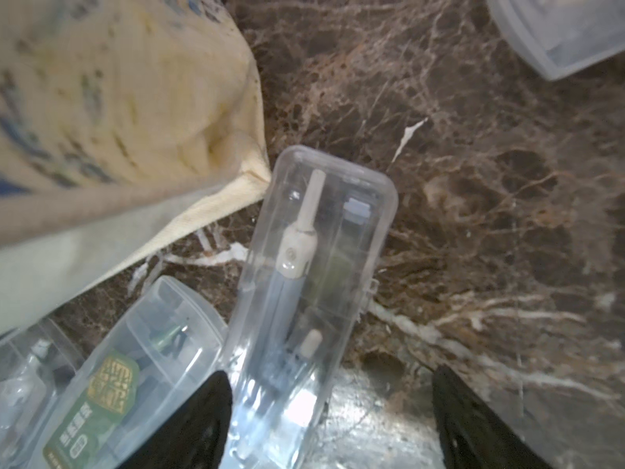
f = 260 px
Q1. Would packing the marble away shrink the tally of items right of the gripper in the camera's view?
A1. yes

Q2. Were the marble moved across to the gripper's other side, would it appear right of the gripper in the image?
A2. no

